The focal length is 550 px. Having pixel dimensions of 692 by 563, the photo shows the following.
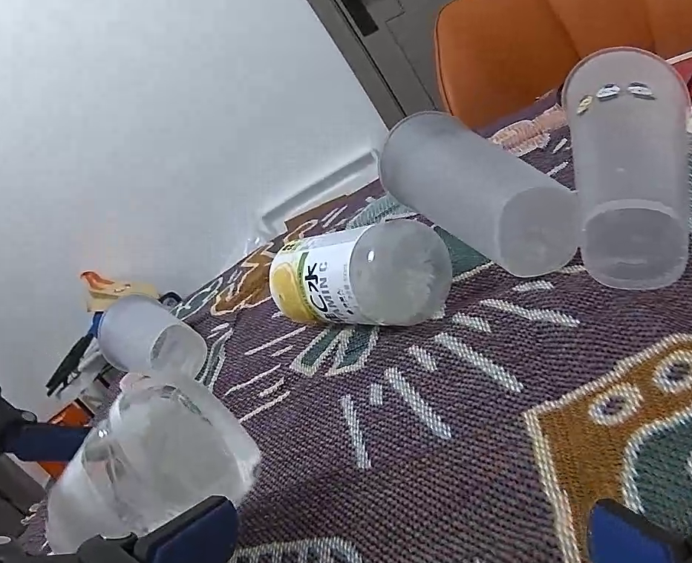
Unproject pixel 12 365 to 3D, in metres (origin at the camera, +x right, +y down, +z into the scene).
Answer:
(-1.601, 0.331, 2.286)

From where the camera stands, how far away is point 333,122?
178.2cm

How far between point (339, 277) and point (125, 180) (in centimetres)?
182.2

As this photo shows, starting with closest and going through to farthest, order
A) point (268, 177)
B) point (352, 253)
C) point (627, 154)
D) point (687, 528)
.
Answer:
point (687, 528) < point (627, 154) < point (352, 253) < point (268, 177)

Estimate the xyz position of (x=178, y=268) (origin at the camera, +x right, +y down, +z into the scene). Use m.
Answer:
(-0.636, -0.063, 2.050)

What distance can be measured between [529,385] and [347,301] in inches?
4.94

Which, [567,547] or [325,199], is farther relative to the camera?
[325,199]

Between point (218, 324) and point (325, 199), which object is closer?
point (218, 324)

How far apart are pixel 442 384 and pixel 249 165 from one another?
170.3cm

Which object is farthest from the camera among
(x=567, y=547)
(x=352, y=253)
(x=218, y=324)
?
(x=218, y=324)

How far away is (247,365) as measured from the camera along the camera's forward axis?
426mm

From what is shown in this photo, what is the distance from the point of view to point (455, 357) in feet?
0.921

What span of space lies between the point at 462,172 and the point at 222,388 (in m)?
0.238

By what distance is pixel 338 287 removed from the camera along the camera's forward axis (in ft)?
1.063

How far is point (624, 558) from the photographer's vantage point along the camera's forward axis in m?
0.094

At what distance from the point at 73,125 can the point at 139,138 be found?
0.278m

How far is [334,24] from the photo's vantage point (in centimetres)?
163.0

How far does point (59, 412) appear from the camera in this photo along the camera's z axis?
2.333 meters

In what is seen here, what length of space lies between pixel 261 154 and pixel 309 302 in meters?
1.580

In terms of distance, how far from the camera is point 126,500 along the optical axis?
7.48 inches

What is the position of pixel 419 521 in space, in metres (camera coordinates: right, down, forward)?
(0.029, 0.095, 0.205)

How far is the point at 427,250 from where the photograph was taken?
12.39 inches
